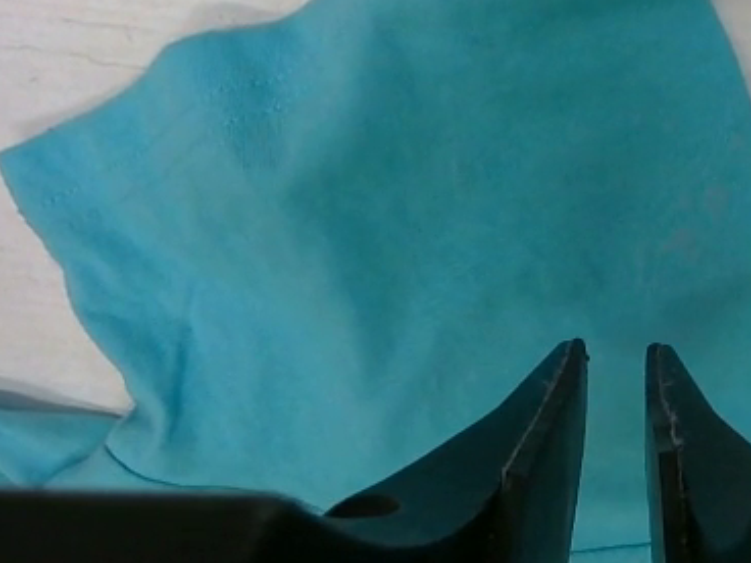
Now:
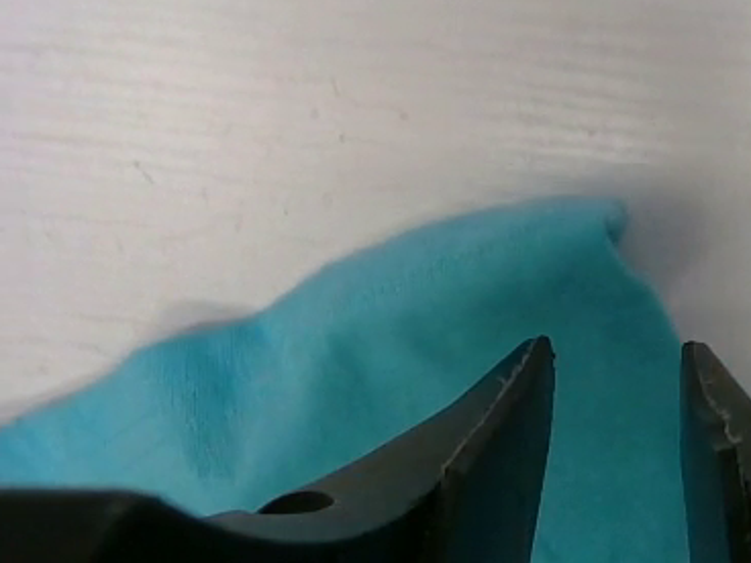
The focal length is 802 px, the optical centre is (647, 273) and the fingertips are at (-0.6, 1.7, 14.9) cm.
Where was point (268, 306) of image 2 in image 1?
[299, 6]
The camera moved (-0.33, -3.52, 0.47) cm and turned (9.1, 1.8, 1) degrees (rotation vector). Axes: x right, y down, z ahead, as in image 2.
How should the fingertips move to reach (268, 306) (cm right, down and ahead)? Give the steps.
Same point in image 1: (299, 6)
Lens distortion: small
Corrected for the turn = (299, 6) rotated by (-9.1, -1.8, -1) degrees = (279, 145)
Disparity in y = 145 - 306 = -161 px
Pixels from centre = 145 - 273 = -128 px
Depth = (focal length · move down - pixels from centre · move ahead) / disparity = (802 · (-3.52) - (-128) · 0.47) / (-161) = (-2823.04 - (-60.16)) / (-161) = -2762.88 / (-161) = 17.2 cm
Right of the camera = (x - centre x) · depth / focal length = (268 - 647) · 17.2 / 802 = -8.1 cm
Down from the camera = (y - centre y) · depth / focal length = (306 - 273) · 17.2 / 802 = 0.7 cm
From the fingertips = (right, down, depth) - fingertips = (-8.1, 0.7, 17.2) - (-0.6, 1.7, 14.9) = (-7.5, -1.0, 2.3) cm
Between the fingers? no
